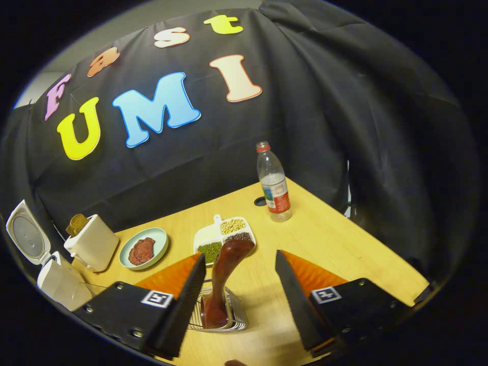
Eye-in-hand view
Please work out how wide the plastic bottle is.
about 5.7 cm
Estimate the real-world distance between the plastic bottle located at [273, 183] and the pale green plate located at [160, 239].
about 39.4 cm
Of the two, the pale green plate and the plastic bottle, which one is farther back?
the pale green plate
